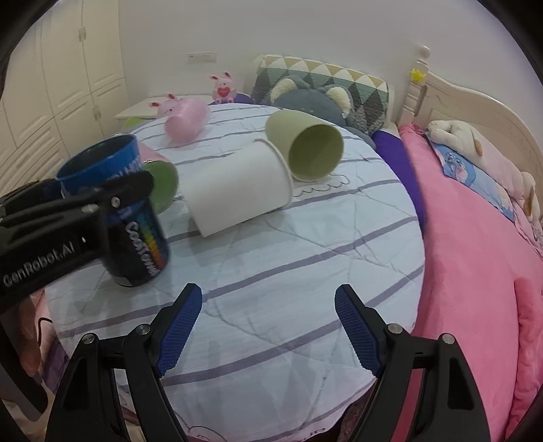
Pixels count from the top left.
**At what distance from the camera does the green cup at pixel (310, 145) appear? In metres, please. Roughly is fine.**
0.25 metres

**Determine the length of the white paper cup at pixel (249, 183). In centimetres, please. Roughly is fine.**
9 centimetres

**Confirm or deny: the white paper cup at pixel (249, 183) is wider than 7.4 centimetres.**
No

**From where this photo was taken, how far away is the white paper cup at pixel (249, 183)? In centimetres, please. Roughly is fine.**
16 centimetres

